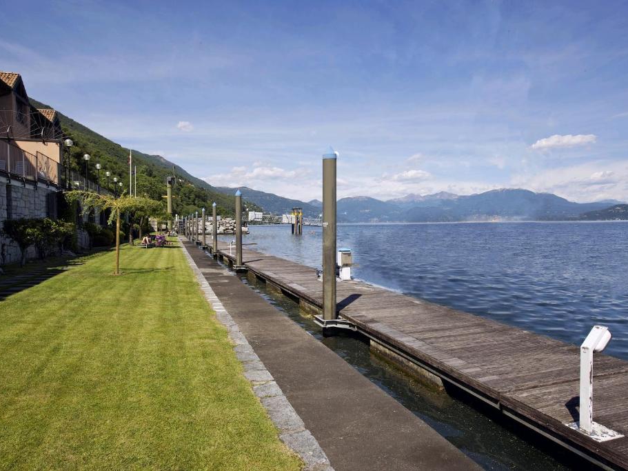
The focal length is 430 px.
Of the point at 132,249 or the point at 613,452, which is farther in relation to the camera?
the point at 132,249

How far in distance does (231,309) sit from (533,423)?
7.19m

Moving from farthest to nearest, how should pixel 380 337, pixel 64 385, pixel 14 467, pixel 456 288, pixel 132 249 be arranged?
pixel 132 249 → pixel 456 288 → pixel 380 337 → pixel 64 385 → pixel 14 467

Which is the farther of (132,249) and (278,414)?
(132,249)

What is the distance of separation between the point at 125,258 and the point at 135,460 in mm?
19957

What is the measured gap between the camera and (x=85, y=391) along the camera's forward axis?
194 inches

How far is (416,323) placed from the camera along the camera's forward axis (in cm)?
868

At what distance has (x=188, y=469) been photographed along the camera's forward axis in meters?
3.49

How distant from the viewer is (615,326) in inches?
562

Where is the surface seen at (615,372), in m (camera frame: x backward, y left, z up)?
(-5.82, -4.06, -1.85)

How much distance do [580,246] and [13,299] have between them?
208 feet

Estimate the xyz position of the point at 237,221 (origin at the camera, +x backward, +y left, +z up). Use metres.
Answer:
(-19.61, 3.55, 0.67)

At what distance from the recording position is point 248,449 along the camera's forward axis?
3.82m

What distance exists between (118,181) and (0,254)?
2342 inches

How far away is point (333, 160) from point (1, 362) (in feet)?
20.9

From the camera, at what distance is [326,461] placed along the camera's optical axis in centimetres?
370

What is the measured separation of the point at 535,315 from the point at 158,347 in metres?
13.6

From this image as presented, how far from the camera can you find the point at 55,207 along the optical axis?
2304cm

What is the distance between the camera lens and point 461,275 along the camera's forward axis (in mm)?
26931

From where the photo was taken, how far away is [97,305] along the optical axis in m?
9.85

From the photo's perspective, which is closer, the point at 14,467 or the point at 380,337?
the point at 14,467

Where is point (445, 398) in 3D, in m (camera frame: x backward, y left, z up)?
(-6.46, -1.98, -2.47)

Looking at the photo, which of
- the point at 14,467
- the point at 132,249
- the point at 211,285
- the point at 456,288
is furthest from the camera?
the point at 132,249
